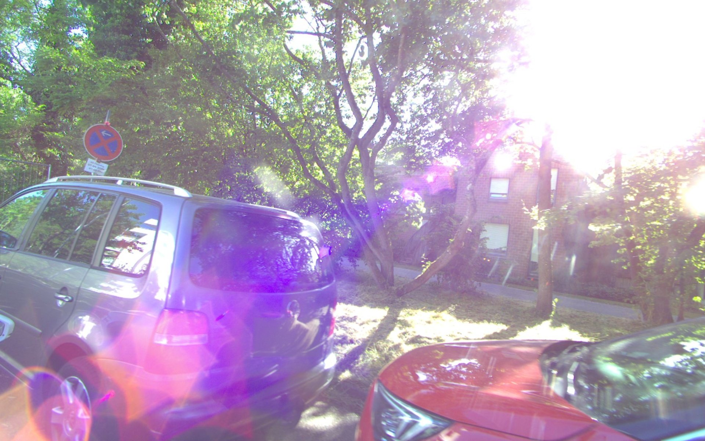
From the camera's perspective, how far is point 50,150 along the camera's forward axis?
1251 cm

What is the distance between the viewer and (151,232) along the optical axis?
1895mm

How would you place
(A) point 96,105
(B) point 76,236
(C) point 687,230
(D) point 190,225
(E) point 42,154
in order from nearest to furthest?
(D) point 190,225 → (B) point 76,236 → (A) point 96,105 → (C) point 687,230 → (E) point 42,154

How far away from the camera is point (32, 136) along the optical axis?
11854 mm

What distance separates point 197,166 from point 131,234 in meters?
5.76

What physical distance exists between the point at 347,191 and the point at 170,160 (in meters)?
3.60

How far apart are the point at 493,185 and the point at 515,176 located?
1.10 m

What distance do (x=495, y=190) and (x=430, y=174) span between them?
4805 mm

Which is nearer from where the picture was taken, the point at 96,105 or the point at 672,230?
the point at 96,105

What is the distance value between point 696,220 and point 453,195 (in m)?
13.8

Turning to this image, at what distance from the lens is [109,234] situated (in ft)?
6.99

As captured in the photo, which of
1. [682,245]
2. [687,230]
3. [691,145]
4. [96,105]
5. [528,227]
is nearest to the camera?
[691,145]

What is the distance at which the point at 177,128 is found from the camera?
7.53 meters

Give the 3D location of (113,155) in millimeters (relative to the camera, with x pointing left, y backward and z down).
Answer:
(4196, -6312, -1257)

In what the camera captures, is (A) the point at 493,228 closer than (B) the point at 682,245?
No

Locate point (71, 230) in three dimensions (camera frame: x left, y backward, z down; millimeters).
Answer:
(1799, -2310, 2)

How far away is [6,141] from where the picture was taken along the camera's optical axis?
36.2ft

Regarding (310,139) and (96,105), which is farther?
(310,139)

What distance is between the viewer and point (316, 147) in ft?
27.4

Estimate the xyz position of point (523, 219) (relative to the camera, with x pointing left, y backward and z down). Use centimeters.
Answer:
(-837, -1789, -52)

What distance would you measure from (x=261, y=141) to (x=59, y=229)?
20.4 feet

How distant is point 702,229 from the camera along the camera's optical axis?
25.9ft

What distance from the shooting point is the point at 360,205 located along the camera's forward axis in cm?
939
